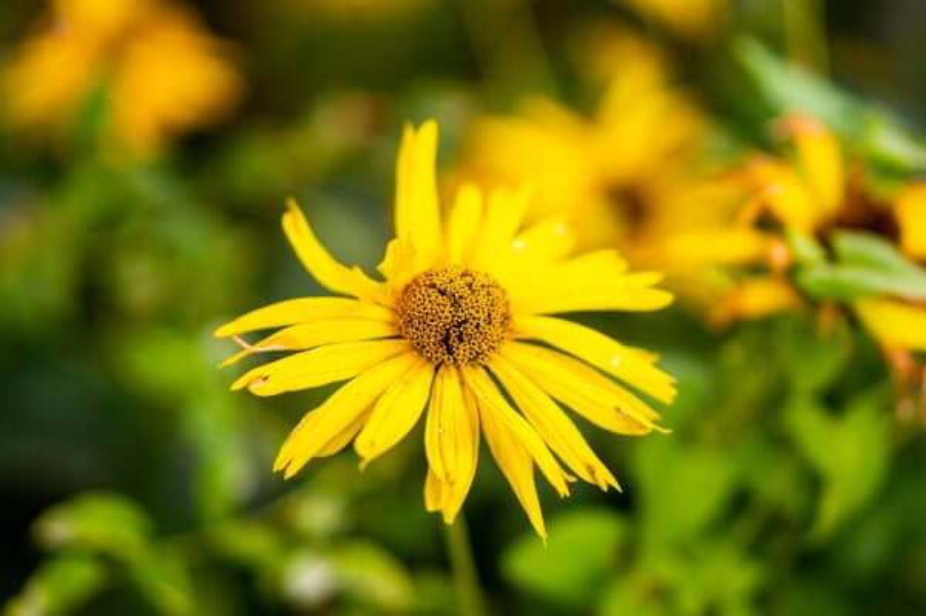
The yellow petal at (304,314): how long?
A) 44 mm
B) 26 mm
B) 26 mm

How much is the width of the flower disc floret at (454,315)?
17 mm

